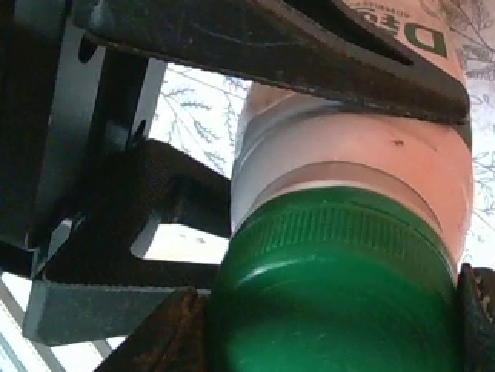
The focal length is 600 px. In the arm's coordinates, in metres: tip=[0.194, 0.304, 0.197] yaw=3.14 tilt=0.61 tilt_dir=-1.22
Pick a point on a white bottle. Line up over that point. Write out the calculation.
White bottle: at (346, 136)
Going straight down, the gripper lands at: (330, 307)
Error right in the image ≈ 0.001 m
Error up in the image ≈ 0.028 m
Image right, in the arm's axes = (cos(yaw), sin(yaw)) = (cos(3.14), sin(3.14)) = (-1.000, 0.002)
Image up, in the arm's axes = (-sin(yaw), cos(yaw)) = (-0.002, -1.000)
Move = error right × image right + error up × image up = 0.001 × (-1.000, 0.002) + 0.028 × (-0.002, -1.000) = (-0.001, -0.028) m
New position = tip + move = (0.194, 0.304) + (-0.001, -0.028) = (0.193, 0.276) m
Length of the move = √((-0.001)² + (-0.028)²) = 0.028 m
Lined up before moving (within 0.02 m)? 0.028 ≥ 0.02, so no
